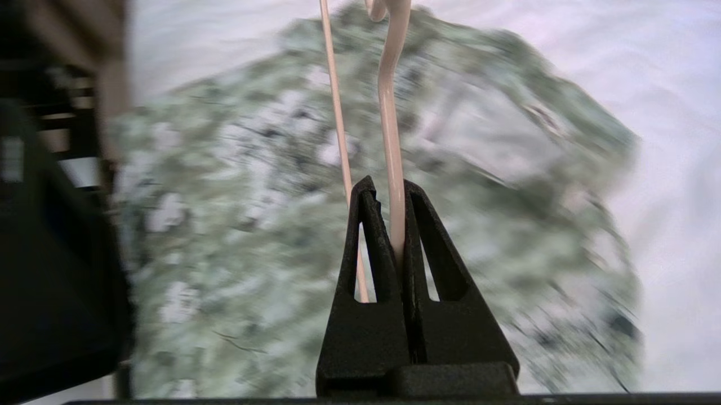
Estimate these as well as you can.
**Estimate how far from the lens the spot at (124,338) is. (Unit: m)**
Approx. 0.417 metres

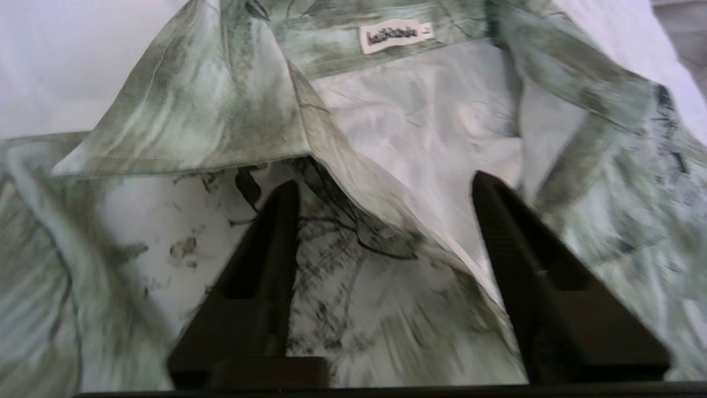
**Estimate how far from the lens the spot at (66,94) is. (Unit: m)**
Approx. 0.153 metres

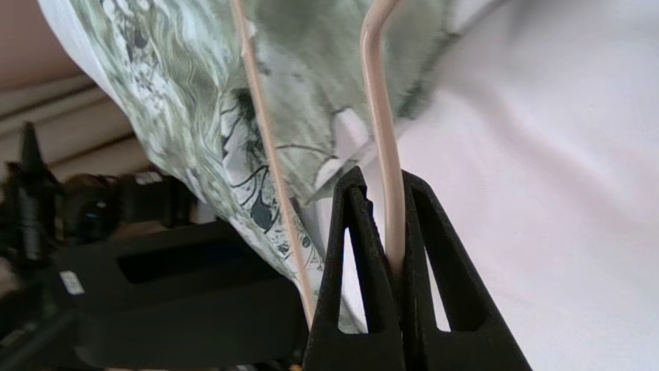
**Estimate how far from the lens the spot at (154,246) is. (Unit: m)**
Approx. 0.564 metres

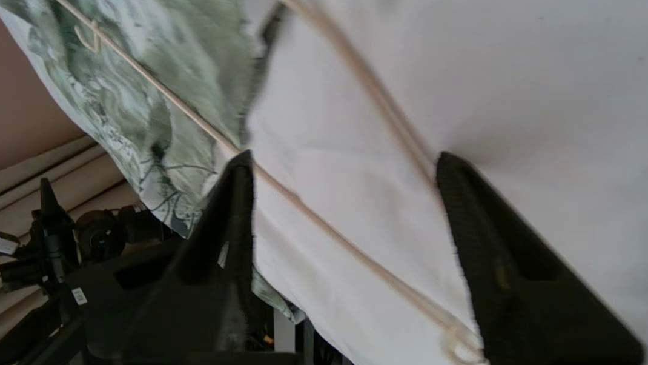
**Estimate how far from the lens the spot at (637,30) is. (Unit: m)**
Approx. 0.085 metres

